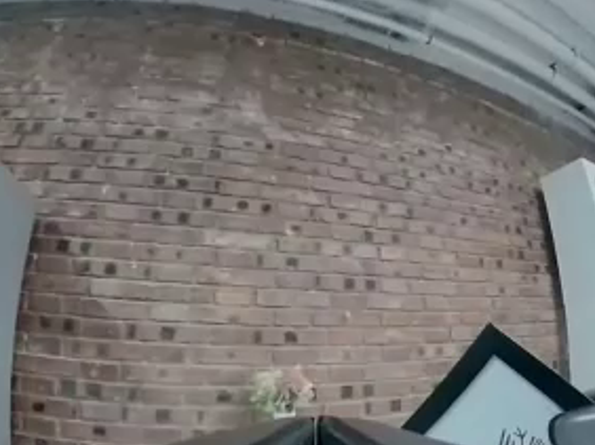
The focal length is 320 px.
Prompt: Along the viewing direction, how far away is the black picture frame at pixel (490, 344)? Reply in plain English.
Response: From the viewpoint of this photo, the black picture frame at pixel (490, 344) is 19.8 cm away.

